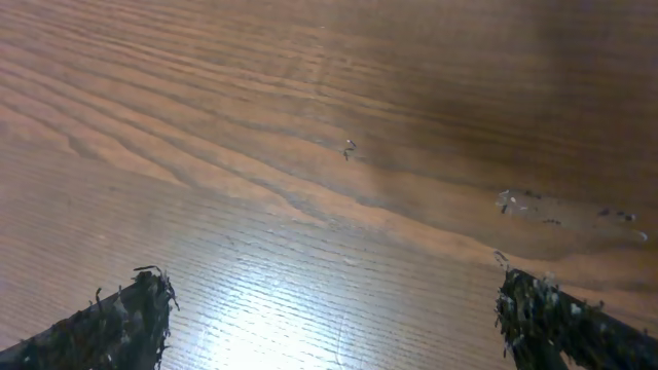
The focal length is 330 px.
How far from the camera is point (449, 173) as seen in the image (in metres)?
0.21

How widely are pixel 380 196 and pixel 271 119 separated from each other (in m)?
0.09

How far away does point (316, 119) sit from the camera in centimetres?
22.5

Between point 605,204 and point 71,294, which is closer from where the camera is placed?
point 605,204

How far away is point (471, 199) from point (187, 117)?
0.20 m

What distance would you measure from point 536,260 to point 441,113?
106 millimetres

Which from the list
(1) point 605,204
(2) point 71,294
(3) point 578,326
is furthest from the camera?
(2) point 71,294

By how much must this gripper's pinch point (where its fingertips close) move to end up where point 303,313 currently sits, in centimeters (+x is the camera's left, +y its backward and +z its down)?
(1.4, -12.4, 5.1)

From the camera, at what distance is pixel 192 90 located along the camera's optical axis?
241 mm

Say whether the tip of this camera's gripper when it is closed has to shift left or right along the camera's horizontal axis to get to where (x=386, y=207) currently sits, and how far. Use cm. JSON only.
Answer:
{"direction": "right", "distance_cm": 3.9}

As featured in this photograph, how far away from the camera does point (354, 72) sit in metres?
0.22

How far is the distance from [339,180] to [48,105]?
23.8 centimetres

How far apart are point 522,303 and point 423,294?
134 mm

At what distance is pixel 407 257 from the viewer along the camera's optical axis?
210 millimetres

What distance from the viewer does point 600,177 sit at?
0.640 feet

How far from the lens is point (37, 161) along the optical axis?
258 millimetres

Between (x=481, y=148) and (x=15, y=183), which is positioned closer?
(x=481, y=148)

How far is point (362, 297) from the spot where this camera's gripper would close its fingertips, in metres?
0.13

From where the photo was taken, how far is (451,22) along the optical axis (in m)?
0.21

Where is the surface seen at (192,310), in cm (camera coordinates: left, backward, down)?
(9.3, -23.1, 8.9)

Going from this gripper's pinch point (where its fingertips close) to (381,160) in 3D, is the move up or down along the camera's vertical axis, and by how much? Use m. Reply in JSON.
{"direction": "up", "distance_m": 0.049}

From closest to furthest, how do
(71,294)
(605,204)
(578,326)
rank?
(578,326), (605,204), (71,294)

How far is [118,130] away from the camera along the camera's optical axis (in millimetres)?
248

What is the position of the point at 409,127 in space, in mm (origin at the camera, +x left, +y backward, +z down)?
(-54, -215, -36)

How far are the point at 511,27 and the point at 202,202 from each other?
234 mm

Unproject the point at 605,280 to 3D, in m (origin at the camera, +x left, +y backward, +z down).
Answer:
(-0.162, -0.192, 0.056)

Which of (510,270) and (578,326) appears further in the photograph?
(510,270)
